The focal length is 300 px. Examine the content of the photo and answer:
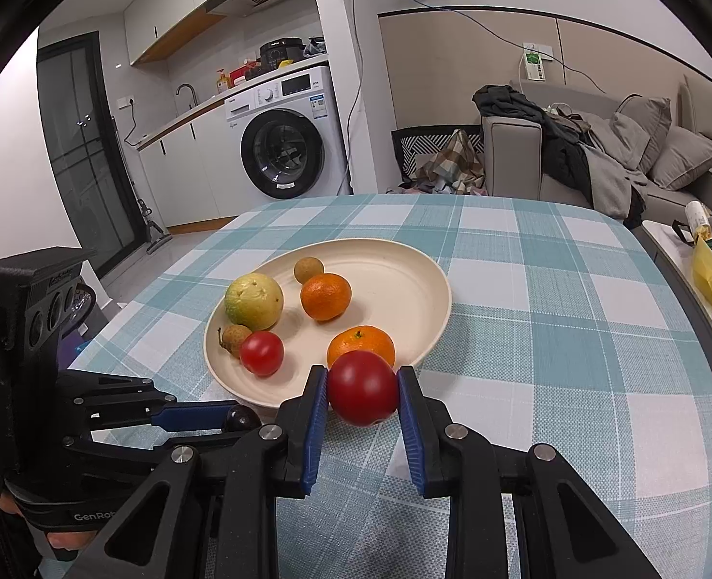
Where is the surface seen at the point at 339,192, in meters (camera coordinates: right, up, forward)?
(-0.080, 0.458, 1.356)

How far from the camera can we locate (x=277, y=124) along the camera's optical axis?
1221mm

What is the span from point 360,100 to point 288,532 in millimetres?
1352

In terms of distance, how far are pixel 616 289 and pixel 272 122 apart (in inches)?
55.98

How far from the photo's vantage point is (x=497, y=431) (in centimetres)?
13.8

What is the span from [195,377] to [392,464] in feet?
0.563

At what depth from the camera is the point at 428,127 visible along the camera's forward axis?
1.450m

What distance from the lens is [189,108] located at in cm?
178.1

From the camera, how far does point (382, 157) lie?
136.5 centimetres

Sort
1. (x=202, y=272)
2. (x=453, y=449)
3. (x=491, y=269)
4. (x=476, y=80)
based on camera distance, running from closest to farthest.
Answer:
(x=453, y=449)
(x=491, y=269)
(x=202, y=272)
(x=476, y=80)

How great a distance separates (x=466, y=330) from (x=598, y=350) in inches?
4.24

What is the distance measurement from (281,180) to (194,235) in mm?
1014

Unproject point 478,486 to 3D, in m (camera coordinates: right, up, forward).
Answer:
(0.029, -0.046, 0.054)

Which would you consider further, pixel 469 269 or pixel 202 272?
pixel 202 272

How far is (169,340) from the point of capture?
0.857 feet

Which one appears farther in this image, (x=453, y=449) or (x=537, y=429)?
(x=537, y=429)

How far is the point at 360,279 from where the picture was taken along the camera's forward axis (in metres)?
0.274

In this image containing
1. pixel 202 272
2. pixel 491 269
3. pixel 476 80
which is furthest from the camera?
pixel 476 80

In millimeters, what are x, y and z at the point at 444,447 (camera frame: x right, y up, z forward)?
(25, -44, 73)

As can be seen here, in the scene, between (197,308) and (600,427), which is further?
(197,308)

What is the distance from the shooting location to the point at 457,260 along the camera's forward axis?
0.937 feet

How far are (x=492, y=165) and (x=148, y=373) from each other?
1077mm

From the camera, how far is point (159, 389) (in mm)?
206
